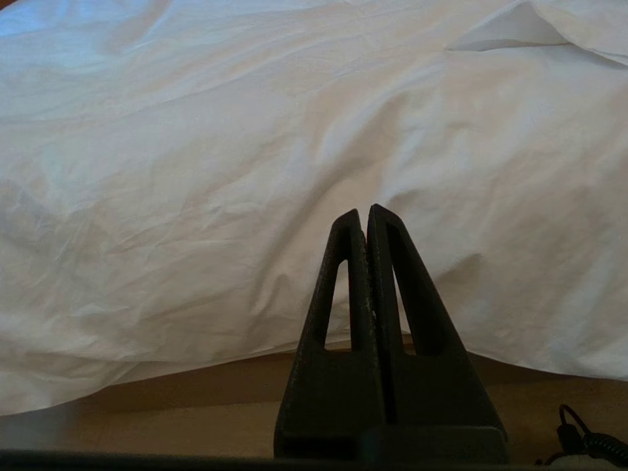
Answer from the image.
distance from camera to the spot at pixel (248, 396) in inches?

About 18.2 inches.

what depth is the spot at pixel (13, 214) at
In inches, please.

About 13.7 inches.

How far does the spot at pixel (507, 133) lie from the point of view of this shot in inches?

About 12.5 inches.

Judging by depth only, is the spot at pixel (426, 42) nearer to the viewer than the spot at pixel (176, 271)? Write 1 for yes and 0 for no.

0

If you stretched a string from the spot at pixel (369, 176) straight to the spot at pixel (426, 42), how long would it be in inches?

About 7.1 inches.

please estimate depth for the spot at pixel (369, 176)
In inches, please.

About 12.8 inches.

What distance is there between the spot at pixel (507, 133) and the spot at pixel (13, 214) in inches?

About 15.5 inches.

